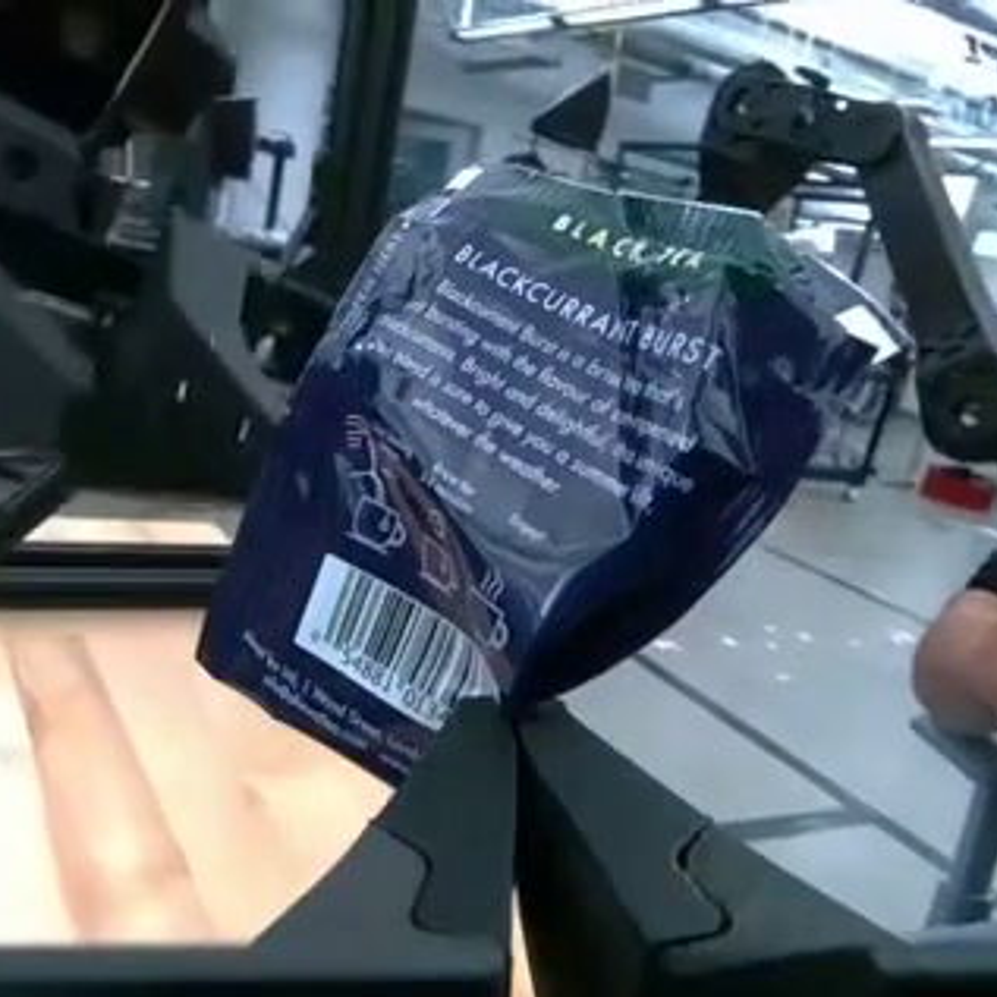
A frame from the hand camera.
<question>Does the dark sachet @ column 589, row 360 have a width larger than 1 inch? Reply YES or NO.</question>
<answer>YES</answer>
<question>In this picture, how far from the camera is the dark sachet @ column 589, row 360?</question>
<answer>~4.1 inches</answer>
